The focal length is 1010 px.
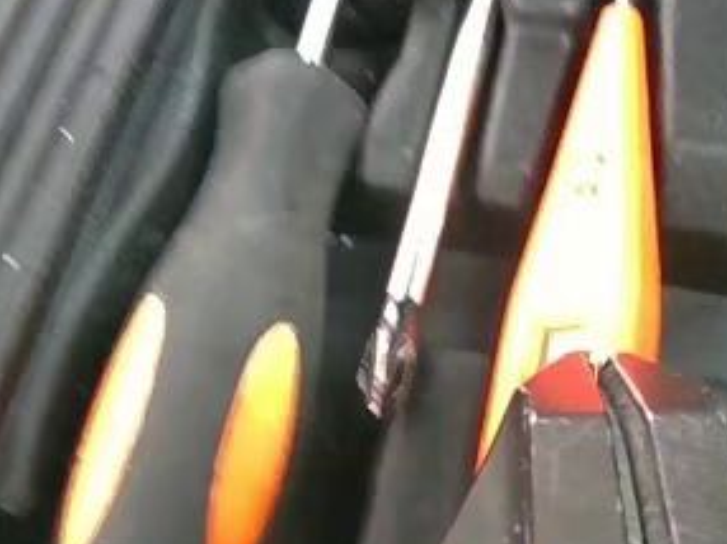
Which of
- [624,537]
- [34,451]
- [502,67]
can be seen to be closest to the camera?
[624,537]

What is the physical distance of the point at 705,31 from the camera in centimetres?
13.6

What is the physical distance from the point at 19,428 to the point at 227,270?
2.9 cm

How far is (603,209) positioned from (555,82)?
0.079ft

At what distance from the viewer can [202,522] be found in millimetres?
108

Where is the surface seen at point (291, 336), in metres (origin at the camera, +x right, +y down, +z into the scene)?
(-0.008, 0.008, 0.120)

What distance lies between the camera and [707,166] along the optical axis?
127 millimetres

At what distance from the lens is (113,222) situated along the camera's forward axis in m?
0.13

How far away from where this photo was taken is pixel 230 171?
5.17 inches

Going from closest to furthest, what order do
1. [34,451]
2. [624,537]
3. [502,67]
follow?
[624,537] < [34,451] < [502,67]

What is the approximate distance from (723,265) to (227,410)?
0.07 m

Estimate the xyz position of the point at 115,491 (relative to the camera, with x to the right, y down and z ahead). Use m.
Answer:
(-0.026, 0.023, 0.110)

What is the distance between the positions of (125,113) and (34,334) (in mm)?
32

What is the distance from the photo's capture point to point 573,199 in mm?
124

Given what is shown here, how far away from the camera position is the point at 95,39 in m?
0.14

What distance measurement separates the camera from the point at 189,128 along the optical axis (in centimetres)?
13.9

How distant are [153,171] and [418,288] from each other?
38 millimetres

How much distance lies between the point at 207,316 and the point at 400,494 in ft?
0.10

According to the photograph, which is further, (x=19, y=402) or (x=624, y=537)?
(x=19, y=402)

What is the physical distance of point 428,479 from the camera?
4.59 inches

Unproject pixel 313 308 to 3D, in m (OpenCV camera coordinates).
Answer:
(-0.006, 0.005, 0.125)

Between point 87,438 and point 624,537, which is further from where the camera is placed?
point 87,438

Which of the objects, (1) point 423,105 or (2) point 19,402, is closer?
(2) point 19,402
